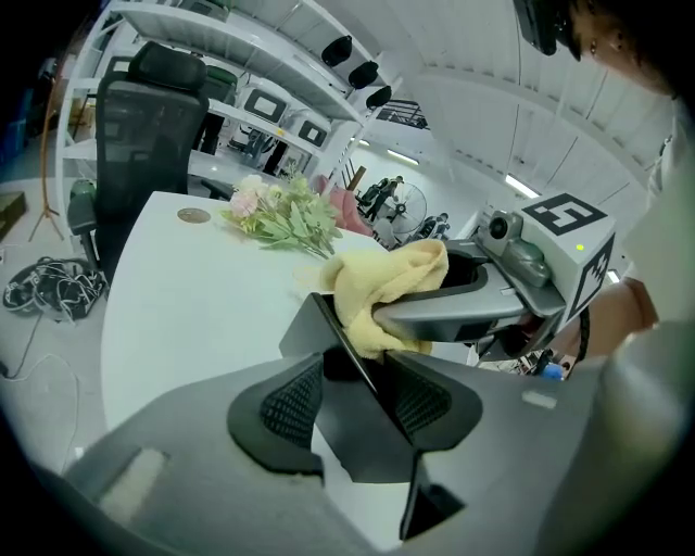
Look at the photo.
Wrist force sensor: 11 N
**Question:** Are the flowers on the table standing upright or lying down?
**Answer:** Lying down

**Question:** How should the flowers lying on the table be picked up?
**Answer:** Gently, by the stems

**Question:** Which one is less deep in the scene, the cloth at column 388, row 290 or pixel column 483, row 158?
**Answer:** cloth at column 388, row 290

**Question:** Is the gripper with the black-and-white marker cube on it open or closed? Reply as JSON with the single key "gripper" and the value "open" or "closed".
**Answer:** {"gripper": "closed"}

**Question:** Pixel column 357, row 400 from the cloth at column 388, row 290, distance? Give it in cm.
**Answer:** 7.3

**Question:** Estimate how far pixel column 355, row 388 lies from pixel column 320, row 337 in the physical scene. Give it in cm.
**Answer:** 4.2

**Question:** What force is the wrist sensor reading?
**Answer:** 11 N

